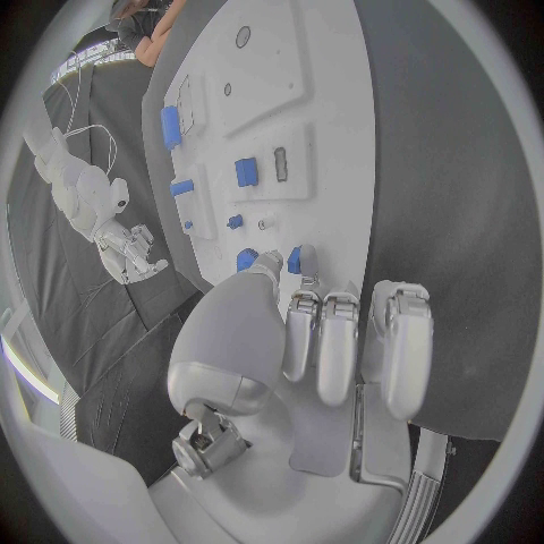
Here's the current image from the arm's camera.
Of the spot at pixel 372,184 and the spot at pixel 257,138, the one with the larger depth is the spot at pixel 257,138.
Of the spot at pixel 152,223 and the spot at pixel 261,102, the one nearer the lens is the spot at pixel 261,102.
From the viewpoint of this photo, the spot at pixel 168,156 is 31 cm away.
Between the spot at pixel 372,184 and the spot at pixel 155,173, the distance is 65 cm.
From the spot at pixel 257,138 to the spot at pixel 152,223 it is 121 cm.
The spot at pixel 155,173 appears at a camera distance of 42 cm.
